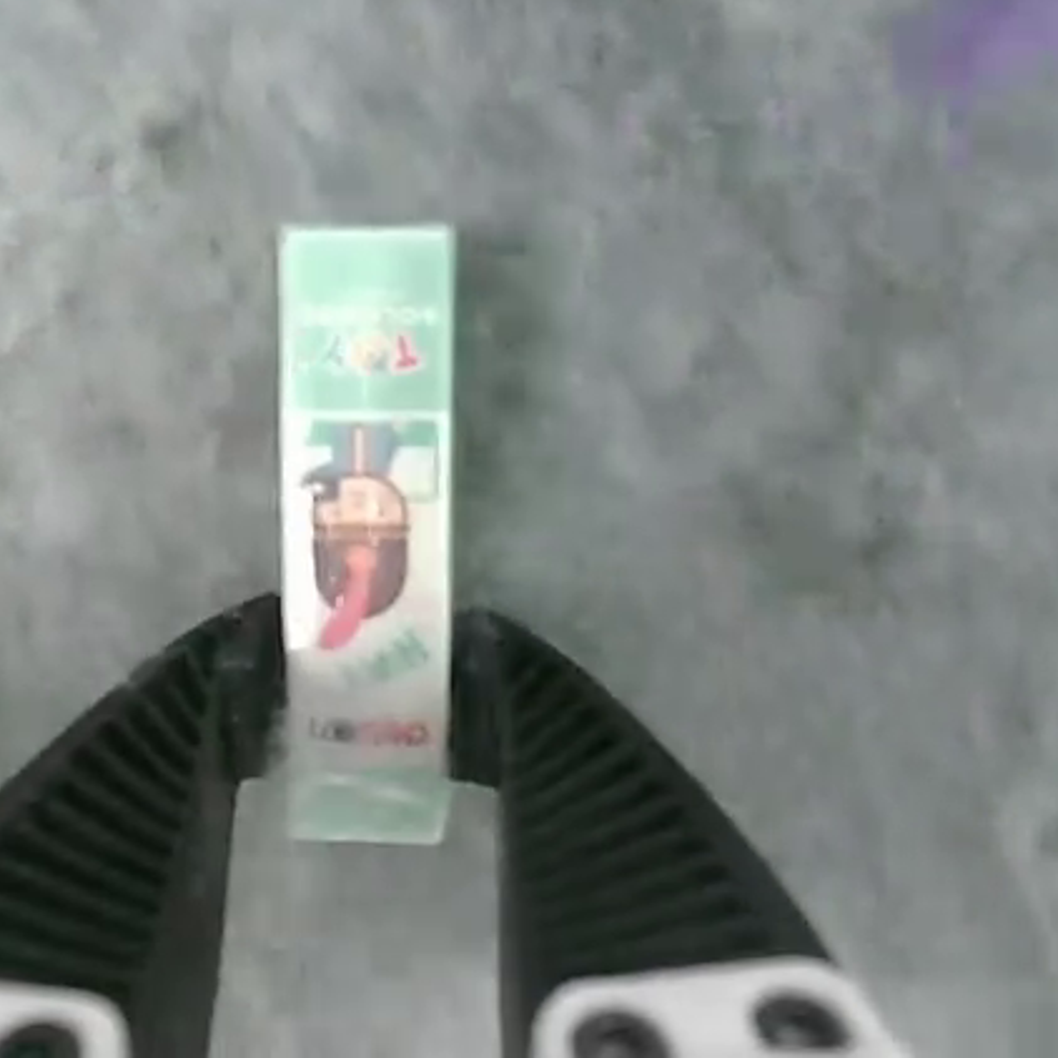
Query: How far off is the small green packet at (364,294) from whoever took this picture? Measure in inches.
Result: 4
